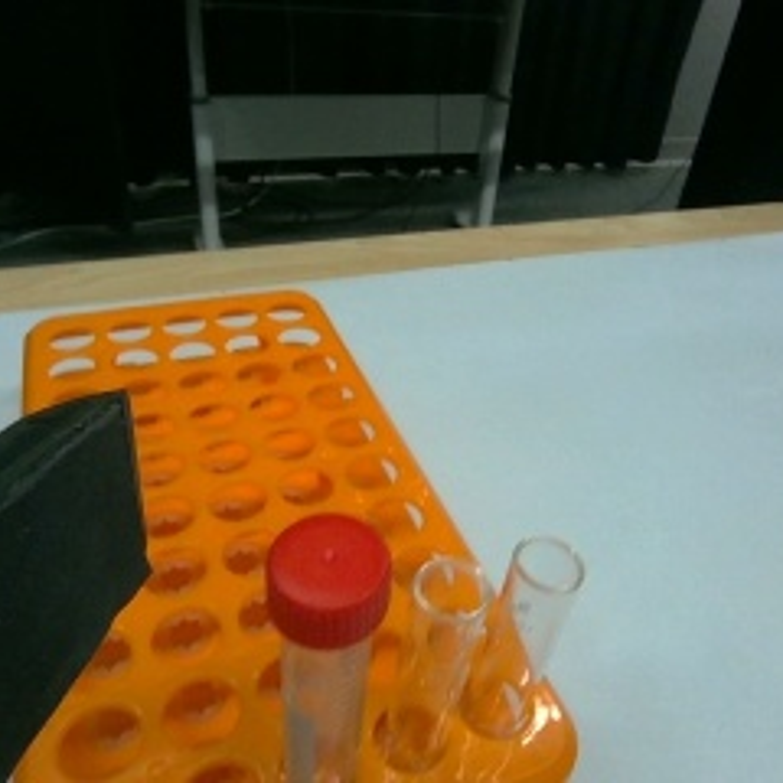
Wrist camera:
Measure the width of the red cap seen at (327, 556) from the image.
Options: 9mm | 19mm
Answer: 19mm
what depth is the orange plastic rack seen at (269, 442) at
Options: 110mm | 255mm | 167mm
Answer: 255mm
